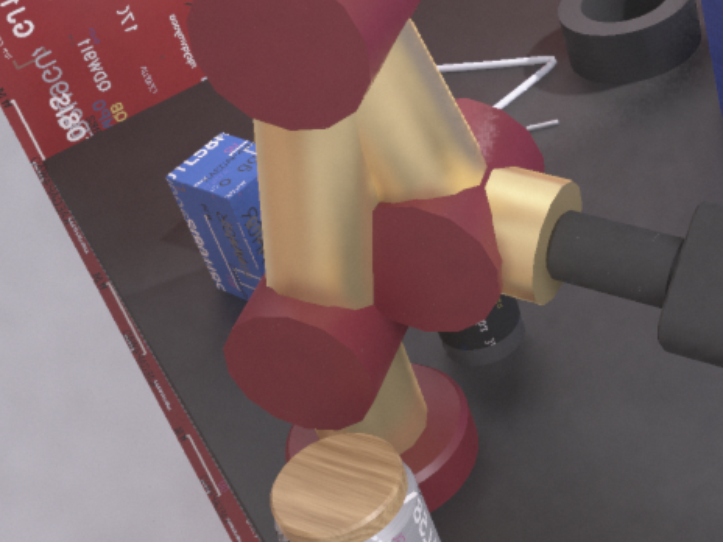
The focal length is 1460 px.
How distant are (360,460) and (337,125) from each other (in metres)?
0.197

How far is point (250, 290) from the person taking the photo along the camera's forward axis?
112.5 cm

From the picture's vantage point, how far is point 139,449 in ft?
7.628

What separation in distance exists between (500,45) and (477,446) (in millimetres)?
508

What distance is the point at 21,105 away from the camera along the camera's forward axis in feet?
4.535

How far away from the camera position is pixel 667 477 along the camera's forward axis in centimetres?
87.6

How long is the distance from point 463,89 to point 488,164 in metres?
0.486

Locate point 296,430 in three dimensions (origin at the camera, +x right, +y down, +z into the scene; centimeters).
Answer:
(-4.2, 10.4, 95.5)

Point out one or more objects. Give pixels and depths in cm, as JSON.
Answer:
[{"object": "jar", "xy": [360, 536], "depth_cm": 78.5}]

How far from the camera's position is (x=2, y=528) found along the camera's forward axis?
227.7 cm

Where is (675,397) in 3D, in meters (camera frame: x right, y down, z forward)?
(0.200, 0.081, 0.925)

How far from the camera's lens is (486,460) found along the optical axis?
0.932m

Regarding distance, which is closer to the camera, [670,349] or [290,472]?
[670,349]

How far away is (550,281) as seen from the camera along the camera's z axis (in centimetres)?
82.1

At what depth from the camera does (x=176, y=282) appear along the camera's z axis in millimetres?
1190

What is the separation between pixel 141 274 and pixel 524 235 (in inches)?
19.93
